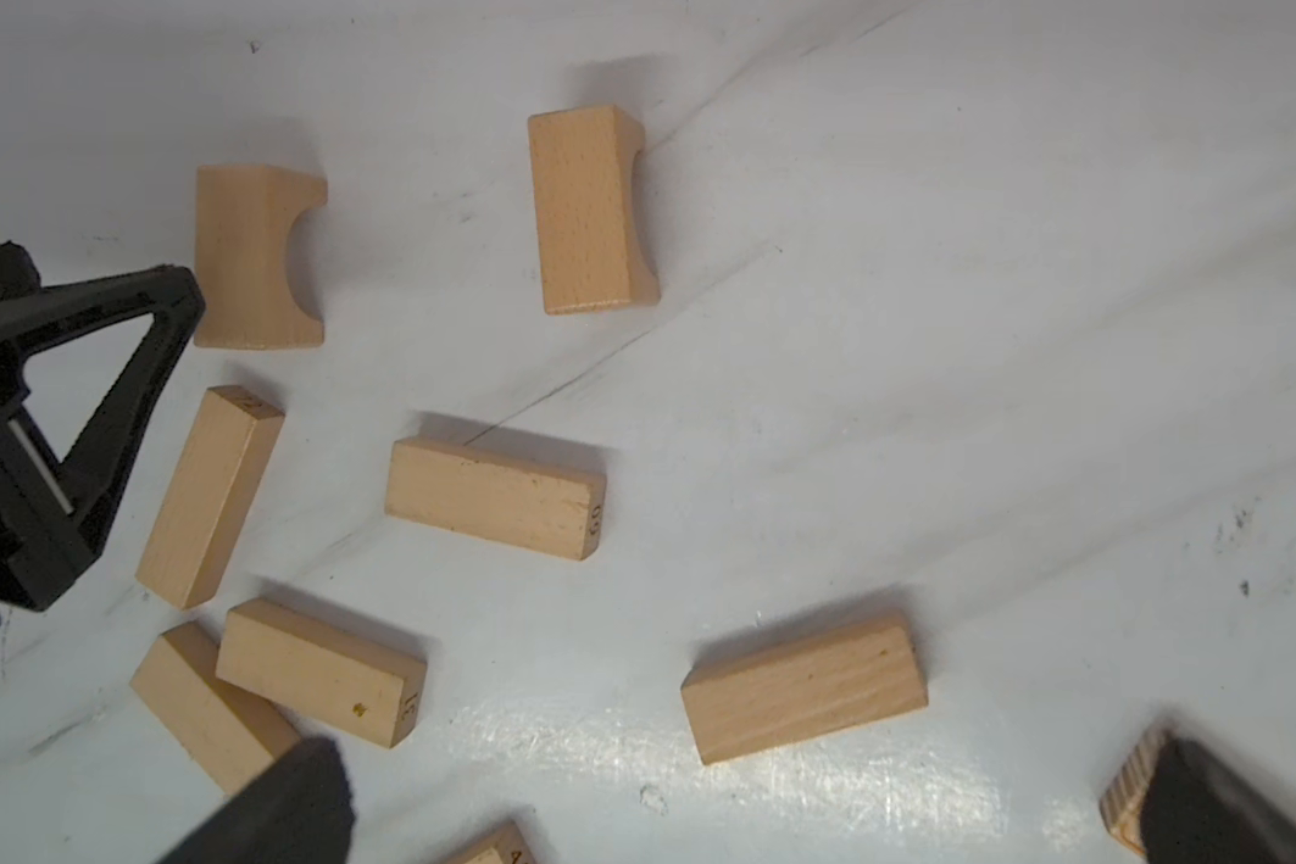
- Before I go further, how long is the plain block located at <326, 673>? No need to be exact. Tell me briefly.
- Maybe 8 centimeters.
